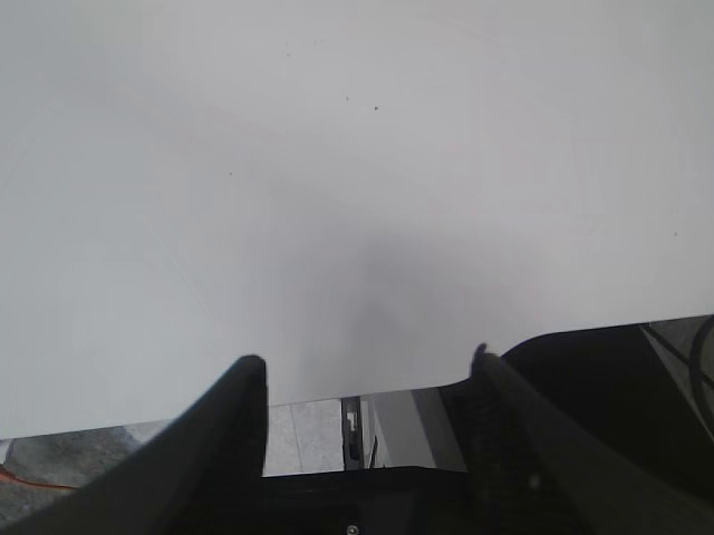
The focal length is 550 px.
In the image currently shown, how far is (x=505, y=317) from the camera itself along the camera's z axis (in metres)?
0.307

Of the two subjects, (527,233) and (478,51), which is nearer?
(478,51)

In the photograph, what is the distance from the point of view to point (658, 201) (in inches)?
11.71

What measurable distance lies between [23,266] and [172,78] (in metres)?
0.125

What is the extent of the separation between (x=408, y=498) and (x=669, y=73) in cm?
26.4

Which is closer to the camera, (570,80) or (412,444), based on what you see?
(570,80)

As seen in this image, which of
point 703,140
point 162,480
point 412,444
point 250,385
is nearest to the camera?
point 162,480

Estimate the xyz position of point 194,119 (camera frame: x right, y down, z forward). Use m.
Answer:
(-0.081, -0.065, 0.274)

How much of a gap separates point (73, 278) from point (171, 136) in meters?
0.091

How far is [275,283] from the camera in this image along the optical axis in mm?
295

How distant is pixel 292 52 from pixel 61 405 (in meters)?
0.226

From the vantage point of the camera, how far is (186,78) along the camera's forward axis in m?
0.270

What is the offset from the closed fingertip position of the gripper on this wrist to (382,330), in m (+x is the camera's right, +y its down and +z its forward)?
(0.011, 0.013, 0.184)

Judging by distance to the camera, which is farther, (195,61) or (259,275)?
(259,275)

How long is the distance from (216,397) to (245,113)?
20.4cm

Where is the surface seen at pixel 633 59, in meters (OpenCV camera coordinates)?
(0.139, -0.096, 0.280)

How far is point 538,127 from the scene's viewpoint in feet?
0.934

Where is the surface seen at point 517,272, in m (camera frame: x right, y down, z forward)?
(0.088, 0.013, 0.302)

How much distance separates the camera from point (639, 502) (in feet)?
0.221

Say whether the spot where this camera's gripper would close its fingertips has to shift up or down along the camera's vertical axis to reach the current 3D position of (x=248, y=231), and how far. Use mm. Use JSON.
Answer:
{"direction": "up", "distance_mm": 41}

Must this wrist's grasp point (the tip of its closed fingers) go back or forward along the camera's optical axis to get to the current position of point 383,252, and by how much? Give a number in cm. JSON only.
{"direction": "forward", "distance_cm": 17.4}

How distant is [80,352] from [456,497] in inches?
8.70

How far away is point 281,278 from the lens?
294 mm

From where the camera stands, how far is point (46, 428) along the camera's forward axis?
1.009 feet

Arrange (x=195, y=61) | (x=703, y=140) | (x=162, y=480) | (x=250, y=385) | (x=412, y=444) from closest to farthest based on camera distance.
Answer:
(x=162, y=480) → (x=250, y=385) → (x=195, y=61) → (x=703, y=140) → (x=412, y=444)

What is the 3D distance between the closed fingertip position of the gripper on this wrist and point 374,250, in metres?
0.177

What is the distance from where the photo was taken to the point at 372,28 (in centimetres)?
26.9
